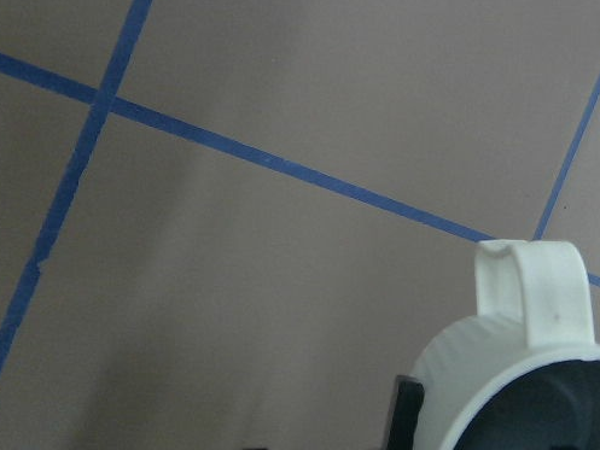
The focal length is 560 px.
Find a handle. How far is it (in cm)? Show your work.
Location: (532, 284)
Edges: (532, 241), (537, 347)
Span in the image = sqrt((537 - 532)**2 + (347 - 241)**2) = 106 px
Physical span ~ 3.0 cm
Distance from the camera = focal length * physical span / span in the image = 560 * 3.0 / 106 = 15.8 cm
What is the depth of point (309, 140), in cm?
39.9
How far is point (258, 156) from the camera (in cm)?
38.2
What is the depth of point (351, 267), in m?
0.44
